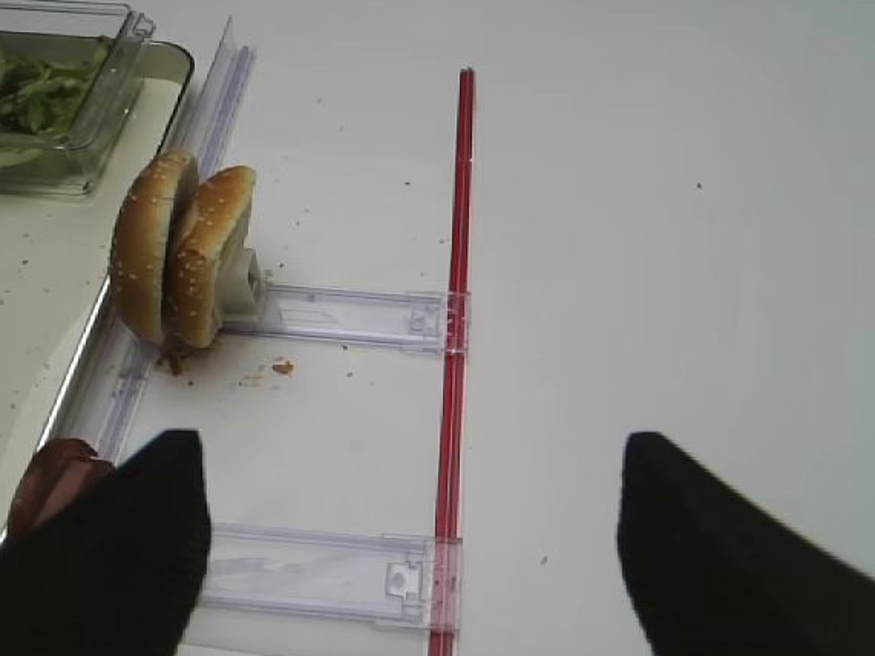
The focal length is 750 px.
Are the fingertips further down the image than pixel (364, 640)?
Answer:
no
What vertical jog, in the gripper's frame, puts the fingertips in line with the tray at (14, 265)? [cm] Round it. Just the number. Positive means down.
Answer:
7
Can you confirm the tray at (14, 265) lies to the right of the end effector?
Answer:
no
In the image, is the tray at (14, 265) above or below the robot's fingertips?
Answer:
above
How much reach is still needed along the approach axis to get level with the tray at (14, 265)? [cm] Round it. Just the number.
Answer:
30
